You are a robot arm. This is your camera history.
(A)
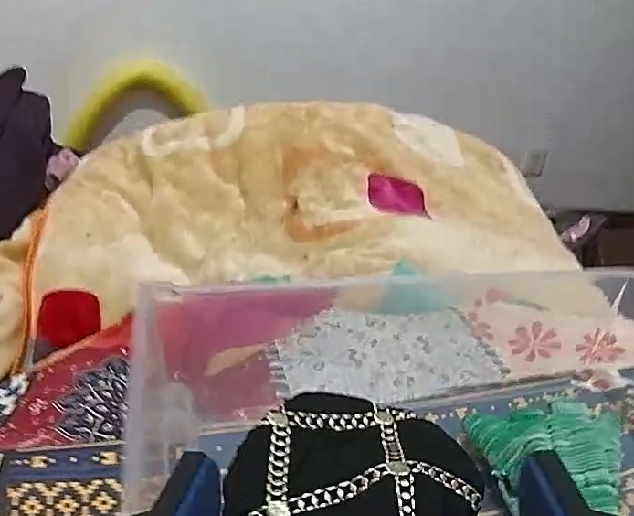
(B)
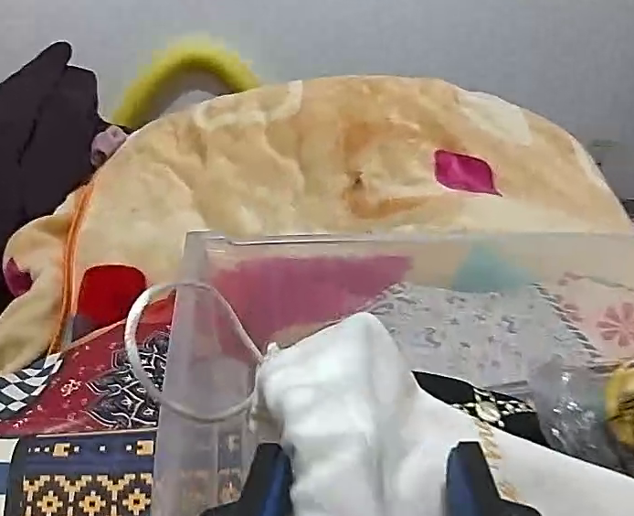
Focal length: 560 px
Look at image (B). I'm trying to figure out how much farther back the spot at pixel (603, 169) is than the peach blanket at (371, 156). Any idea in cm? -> The spot at pixel (603, 169) is farther by 110.2 cm.
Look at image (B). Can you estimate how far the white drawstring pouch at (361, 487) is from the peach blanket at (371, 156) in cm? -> Roughly 62.2 cm in a straight line.
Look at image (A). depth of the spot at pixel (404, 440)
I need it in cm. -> About 22.6 cm.
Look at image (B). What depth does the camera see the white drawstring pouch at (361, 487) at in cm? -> Estimated at 9.9 cm.
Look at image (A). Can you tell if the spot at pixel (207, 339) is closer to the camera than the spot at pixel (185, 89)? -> yep
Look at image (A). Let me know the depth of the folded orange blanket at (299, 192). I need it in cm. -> Close to 73.4 cm.
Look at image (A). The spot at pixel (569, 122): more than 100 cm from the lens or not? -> yep
